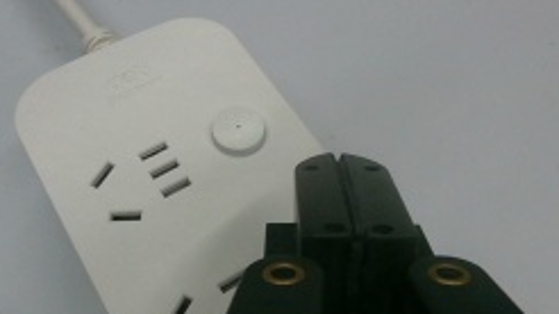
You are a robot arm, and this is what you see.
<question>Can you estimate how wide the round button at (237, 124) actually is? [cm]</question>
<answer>1.4</answer>
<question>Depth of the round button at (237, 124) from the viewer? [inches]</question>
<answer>5.2</answer>
